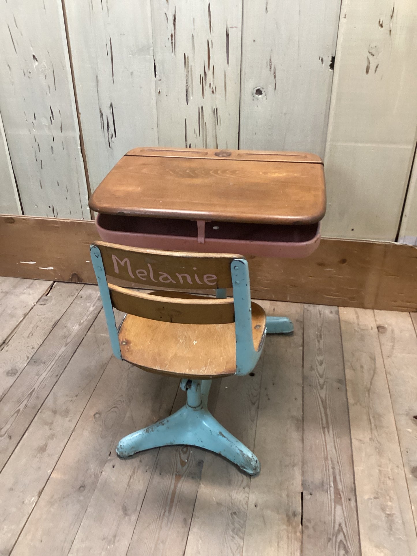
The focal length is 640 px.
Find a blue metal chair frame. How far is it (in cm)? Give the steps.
Location: (198, 390)
Edges: (195, 445), (233, 260)
Apparent span = √((233 - 195)² + (445 - 260)²) = 189 px
True span ≈ 51.1 cm
Depth = focal length · true span / apparent span = 640 · 51.1 / 189 = 173.0 cm
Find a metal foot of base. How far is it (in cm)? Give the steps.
Location: (191, 436)
Edges: (122, 438), (253, 454)
Apparent span = √((253 - 122)² + (454 - 438)²) = 132 px
True span ≈ 36.2 cm
Depth = focal length · true span / apparent span = 640 · 36.2 / 132 = 175.5 cm
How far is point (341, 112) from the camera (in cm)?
200.0
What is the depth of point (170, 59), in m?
2.008
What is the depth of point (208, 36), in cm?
195.3
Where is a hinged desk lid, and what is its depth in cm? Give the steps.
Location: (214, 185)
Edges: (99, 185), (325, 189)
Apparent span = √((325 - 99)² + (189 - 185)²) = 226 px
True span ≈ 58.8 cm
Depth = focal length · true span / apparent span = 640 · 58.8 / 226 = 166.5 cm
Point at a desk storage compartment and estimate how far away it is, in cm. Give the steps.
Location: (211, 236)
Edges: (97, 227), (317, 242)
Apparent span = √((317 - 97)² + (242 - 227)²) = 221 px
True span ≈ 57.6 cm
Depth = focal length · true span / apparent span = 640 · 57.6 / 221 = 166.8 cm
